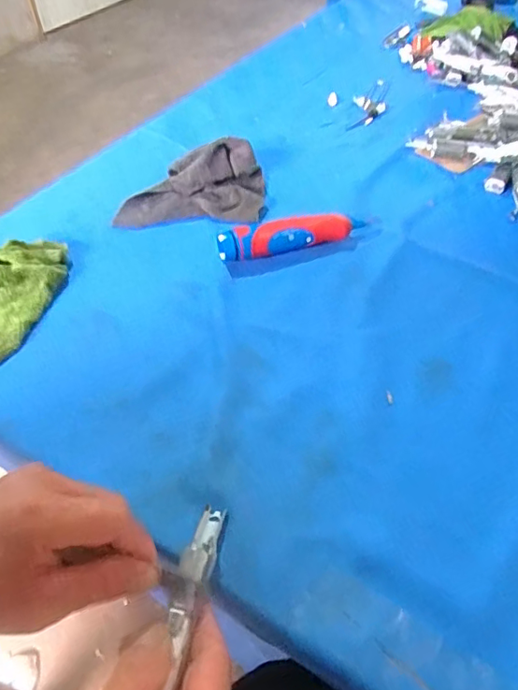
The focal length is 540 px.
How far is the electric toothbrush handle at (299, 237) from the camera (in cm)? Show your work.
Opposite edges: (217, 248), (365, 222)
Real span ≈ 14.4 cm
Span in pixels = sqrt((365 - 217)^2 + (248 - 222)^2) = 150 px
Distance from the camera = focal length * real span / span in pixels = 540 * 14.4 / 150 = 51.8 cm
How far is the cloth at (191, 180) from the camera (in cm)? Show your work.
Opposite edges: (115, 216), (265, 208)
Real span ≈ 15.8 cm
Span in pixels = sqrt((265 - 115)^2 + (216 - 208)^2) = 150 px
Distance from the camera = focal length * real span / span in pixels = 540 * 15.8 / 150 = 56.9 cm
